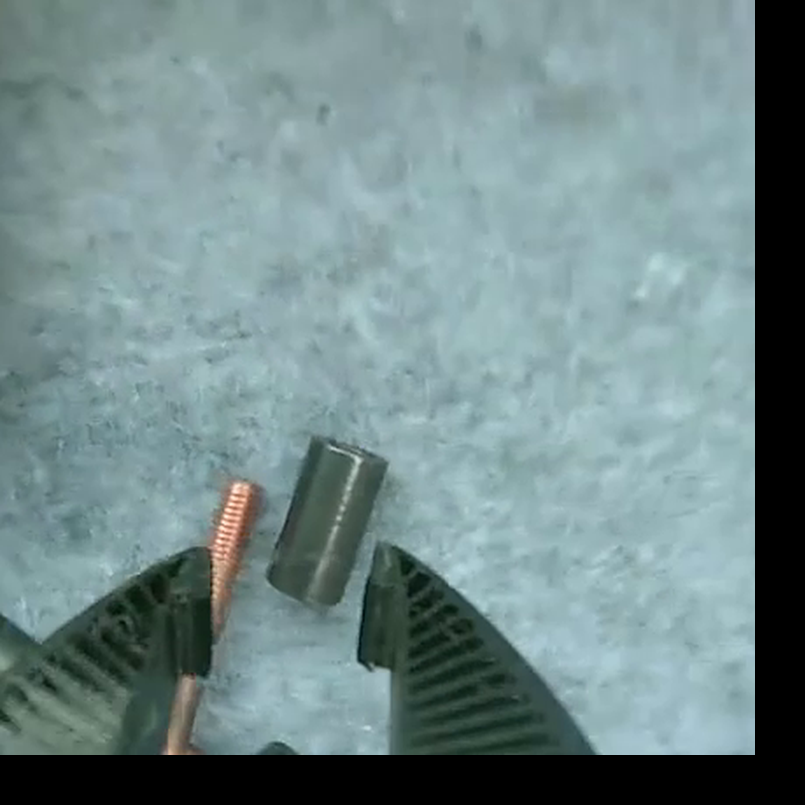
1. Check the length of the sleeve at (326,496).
0.034m
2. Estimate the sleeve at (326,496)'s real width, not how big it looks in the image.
0.017m
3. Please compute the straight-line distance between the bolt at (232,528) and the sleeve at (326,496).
0.027m
